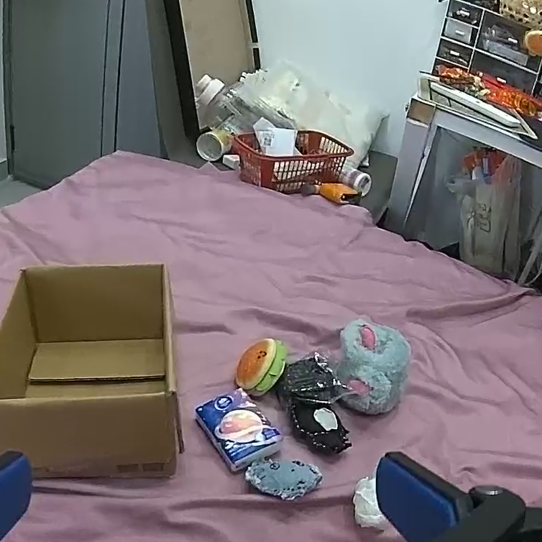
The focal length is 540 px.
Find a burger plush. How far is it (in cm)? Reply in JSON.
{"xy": [260, 363], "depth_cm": 50.7}
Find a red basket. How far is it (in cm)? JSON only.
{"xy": [292, 154], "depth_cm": 88.1}
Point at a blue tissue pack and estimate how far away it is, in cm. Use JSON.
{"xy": [239, 428], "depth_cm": 46.2}
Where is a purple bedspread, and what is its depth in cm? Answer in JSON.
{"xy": [429, 295], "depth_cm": 69.6}
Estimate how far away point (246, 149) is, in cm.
90.5
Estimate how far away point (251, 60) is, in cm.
123.8
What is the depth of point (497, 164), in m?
0.96
